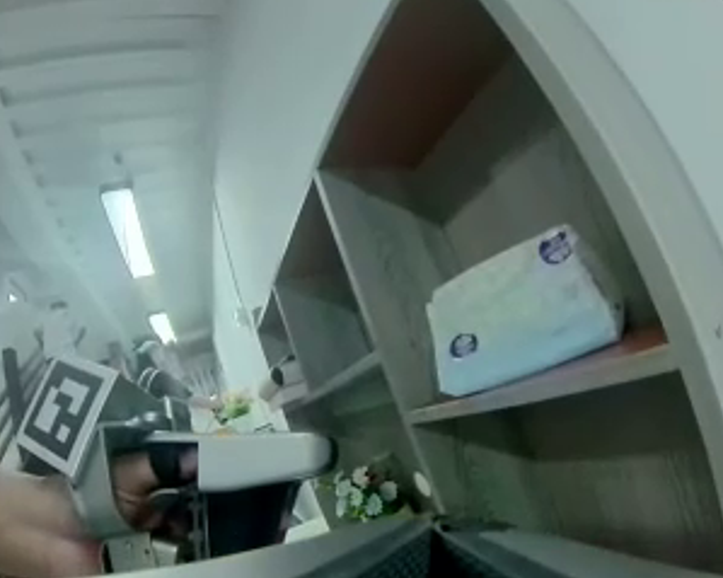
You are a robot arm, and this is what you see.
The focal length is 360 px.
pixel (562, 27) z-depth:
184 mm
more distant: pixel (308, 407) or pixel (170, 496):
pixel (308, 407)
distance from camera to pixel (458, 42):
276 mm
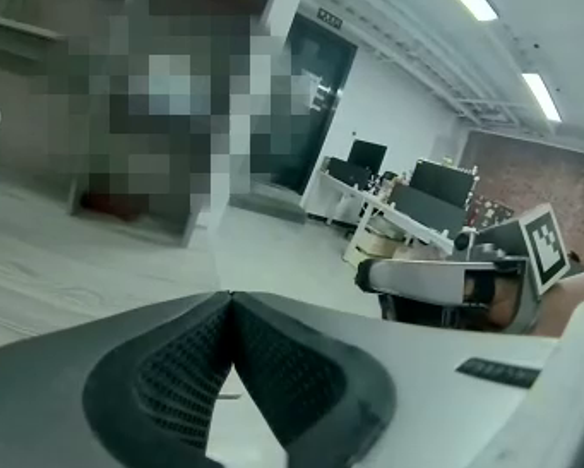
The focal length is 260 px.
pixel (221, 309) z-depth:
105 mm
more distant: pixel (228, 259) or pixel (247, 228):
pixel (247, 228)
distance from camera to pixel (302, 364):
74 mm
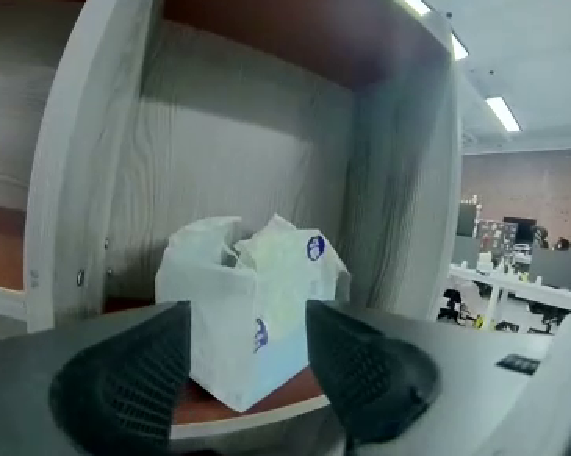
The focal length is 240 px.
pixel (68, 66) z-depth:
47 mm
more distant: pixel (474, 189) or pixel (396, 36):
pixel (474, 189)
distance from camera to pixel (318, 125):
258 mm
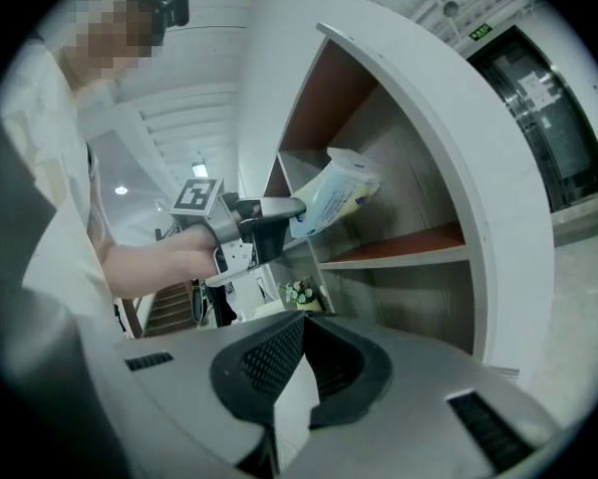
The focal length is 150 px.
pixel (403, 155) z-depth:
202 mm
more distant: pixel (256, 193) or pixel (385, 289):
pixel (256, 193)
distance from camera to pixel (244, 281):
1783 mm
